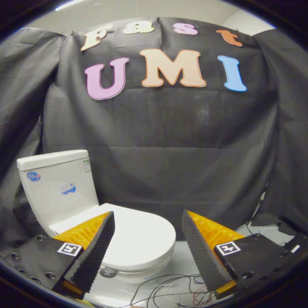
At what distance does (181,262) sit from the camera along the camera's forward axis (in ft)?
1.56

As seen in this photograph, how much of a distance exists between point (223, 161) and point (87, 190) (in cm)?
74.3

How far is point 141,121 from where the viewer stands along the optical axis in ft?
2.37

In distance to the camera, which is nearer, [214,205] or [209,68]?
[209,68]

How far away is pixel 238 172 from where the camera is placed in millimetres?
710

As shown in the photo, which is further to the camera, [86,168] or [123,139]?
[123,139]

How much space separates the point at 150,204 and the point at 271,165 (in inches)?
32.85

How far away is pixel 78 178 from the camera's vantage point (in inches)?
22.26

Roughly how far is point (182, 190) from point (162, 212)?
0.701ft

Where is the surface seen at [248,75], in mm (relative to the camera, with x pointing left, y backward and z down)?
(-571, -563, -557)

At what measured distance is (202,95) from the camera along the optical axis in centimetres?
64.2

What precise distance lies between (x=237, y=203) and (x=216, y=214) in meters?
0.16

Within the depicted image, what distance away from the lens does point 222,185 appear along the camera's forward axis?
739 millimetres

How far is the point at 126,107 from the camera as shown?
71.2 centimetres

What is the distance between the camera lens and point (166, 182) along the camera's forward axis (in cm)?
77.2

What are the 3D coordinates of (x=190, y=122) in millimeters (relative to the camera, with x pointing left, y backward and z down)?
(-188, -688, -189)

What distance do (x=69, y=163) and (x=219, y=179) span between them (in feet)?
2.56

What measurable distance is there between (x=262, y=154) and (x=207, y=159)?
14.38 inches

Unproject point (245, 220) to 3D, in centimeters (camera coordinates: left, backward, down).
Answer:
(-67.3, -74.3, 54.3)

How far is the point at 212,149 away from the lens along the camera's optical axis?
71.8 centimetres
